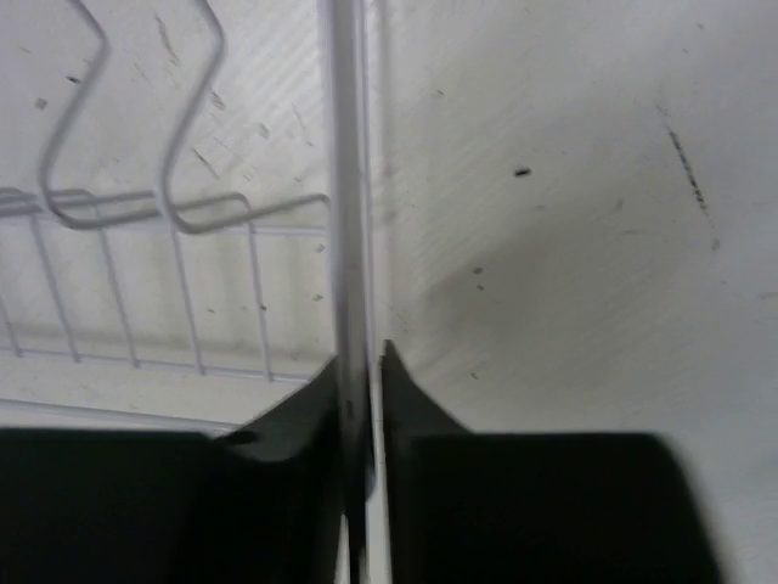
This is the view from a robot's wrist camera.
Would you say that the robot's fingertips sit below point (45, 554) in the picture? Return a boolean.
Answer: False.
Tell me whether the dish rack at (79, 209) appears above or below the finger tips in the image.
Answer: In the image, the dish rack at (79, 209) is above the finger tips.
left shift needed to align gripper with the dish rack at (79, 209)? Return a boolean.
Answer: true
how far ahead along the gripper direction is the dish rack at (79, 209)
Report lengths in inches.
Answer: Roughly 3.0 in ahead of the tips.
